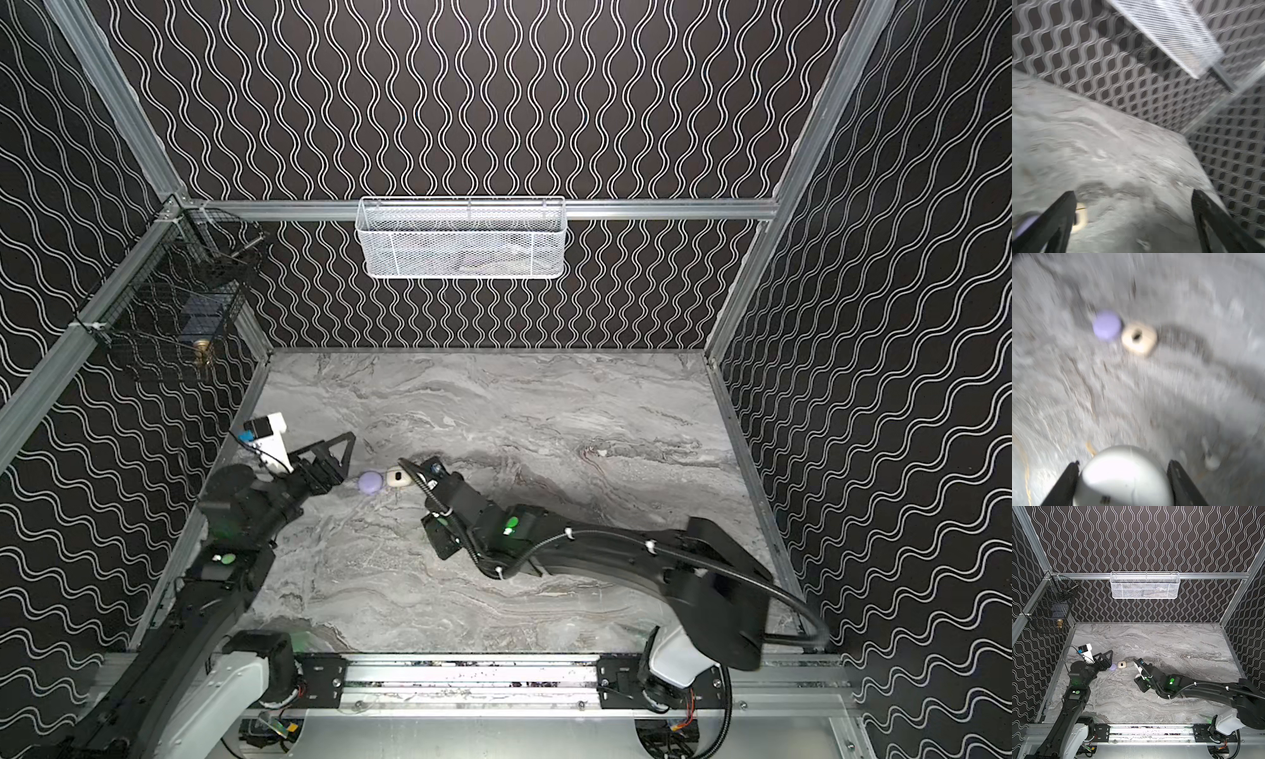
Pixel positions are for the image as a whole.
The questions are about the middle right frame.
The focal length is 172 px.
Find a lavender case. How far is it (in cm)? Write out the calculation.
Pixel: (1107, 325)
Edges: (1093, 320), (1121, 331)
Span in pixels = √((1121 − 1093)² + (331 − 320)²) = 30 px
Actual span ≈ 5.2 cm
Depth = focal length × actual span ÷ span in pixels = 172 × 5.2 ÷ 30 = 29.8 cm
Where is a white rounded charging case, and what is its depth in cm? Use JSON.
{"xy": [1122, 488], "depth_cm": 7.7}
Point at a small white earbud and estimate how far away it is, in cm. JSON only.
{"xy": [1211, 461], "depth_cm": 21.0}
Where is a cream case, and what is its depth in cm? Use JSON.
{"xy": [1139, 338], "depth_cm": 26.6}
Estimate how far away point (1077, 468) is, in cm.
9.0
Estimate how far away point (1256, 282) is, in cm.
31.3
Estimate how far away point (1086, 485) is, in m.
0.080
